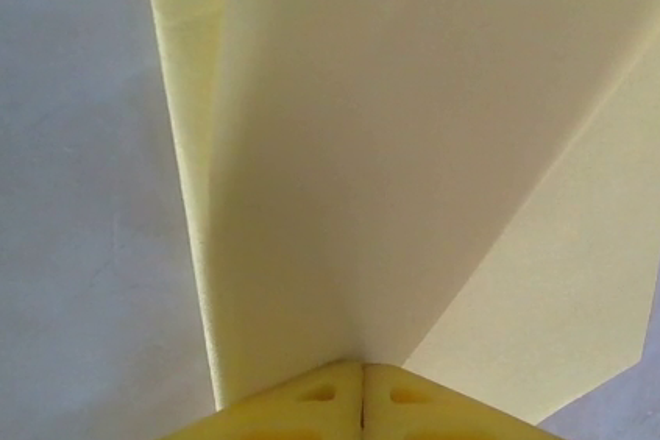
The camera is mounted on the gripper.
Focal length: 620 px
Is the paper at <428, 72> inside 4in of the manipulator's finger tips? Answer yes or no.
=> yes
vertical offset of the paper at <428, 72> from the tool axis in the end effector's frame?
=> up 1.9in
